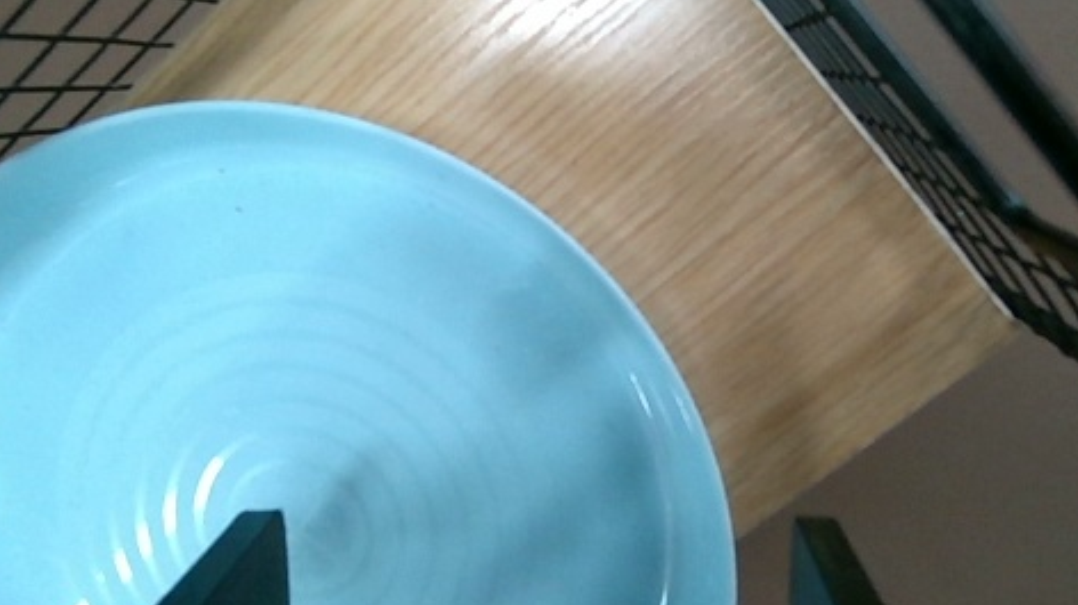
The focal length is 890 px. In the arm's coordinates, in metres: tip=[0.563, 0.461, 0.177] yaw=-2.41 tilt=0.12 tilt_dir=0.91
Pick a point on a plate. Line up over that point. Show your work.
Plate: pixel (197, 313)
Where the gripper would land: (557, 515)
Error right in the image: about -0.074 m
Error up in the image: about 0.039 m
Image right, in the arm's axes = (cos(yaw), sin(yaw)) = (cos(-2.41), sin(-2.41)) = (-0.744, -0.668)
Image up, in the arm's axes = (-sin(yaw), cos(yaw)) = (0.668, -0.744)
Move = error right * image right + error up * image up = -0.074 * (-0.744, -0.668) + 0.039 * (0.668, -0.744) = (0.081, 0.020) m
New position = tip + move = (0.563, 0.461) + (0.081, 0.020) = (0.644, 0.481) m
Distance to move = sqrt(0.081^2 + 0.020^2) = 0.083 m
Already lined up (within 0.02 m)? 0.083 >= 0.02, so no
